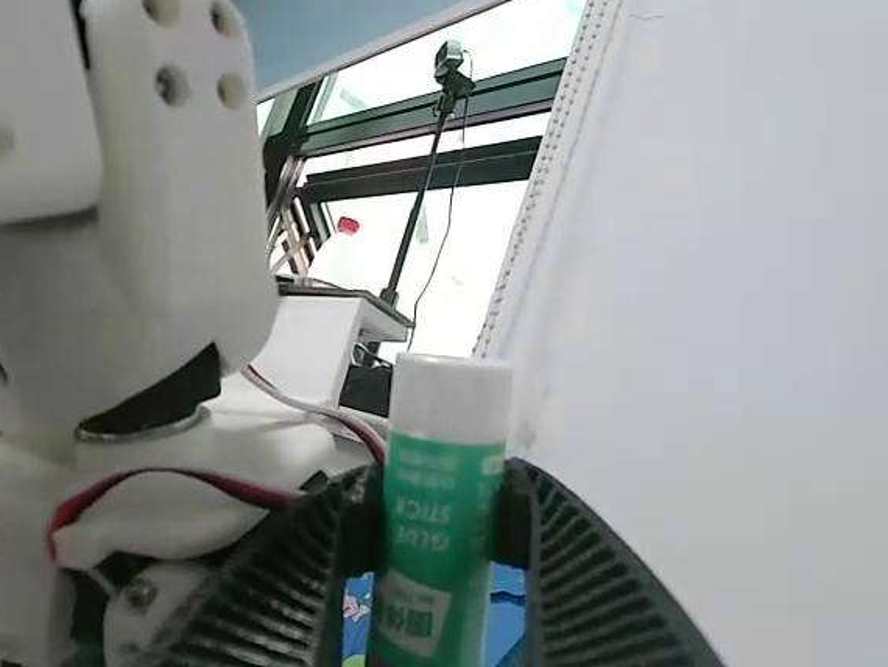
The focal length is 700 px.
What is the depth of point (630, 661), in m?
0.082
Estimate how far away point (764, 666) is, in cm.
43.1
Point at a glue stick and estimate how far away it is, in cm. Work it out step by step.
Pixel: (433, 560)
Edges: (385, 534), (490, 544)
Apparent size = √((490 - 385)² + (544 - 534)²) = 105 px
Physical size ≈ 1.8 cm
Depth = focal length × physical size / apparent size = 700 × 1.8 / 105 = 12.0 cm
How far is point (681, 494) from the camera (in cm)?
50.7
